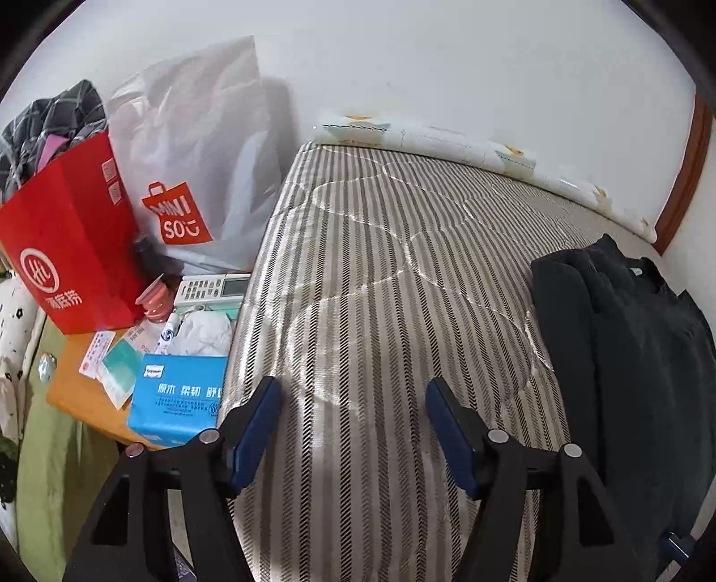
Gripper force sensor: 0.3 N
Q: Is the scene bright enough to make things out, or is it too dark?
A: Bright enough
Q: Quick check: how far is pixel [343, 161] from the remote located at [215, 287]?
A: The remote located at [215, 287] lies at a distance from pixel [343, 161] of about 22.9 cm.
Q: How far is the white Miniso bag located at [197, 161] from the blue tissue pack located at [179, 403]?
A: Going straight from the white Miniso bag located at [197, 161] to the blue tissue pack located at [179, 403] covers 25.0 cm.
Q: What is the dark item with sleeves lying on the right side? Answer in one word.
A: Shirt
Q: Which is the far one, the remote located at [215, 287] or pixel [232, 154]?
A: Measured from the camera, the farther of the remote located at [215, 287] and pixel [232, 154] is the remote located at [215, 287].
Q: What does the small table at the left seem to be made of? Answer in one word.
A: Wood
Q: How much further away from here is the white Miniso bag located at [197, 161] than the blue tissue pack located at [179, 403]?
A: The depth gap between the blue tissue pack located at [179, 403] and the farther white Miniso bag located at [197, 161] is 3.3 cm.
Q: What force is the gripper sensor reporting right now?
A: The gripper force sensor reports 0.3 N.
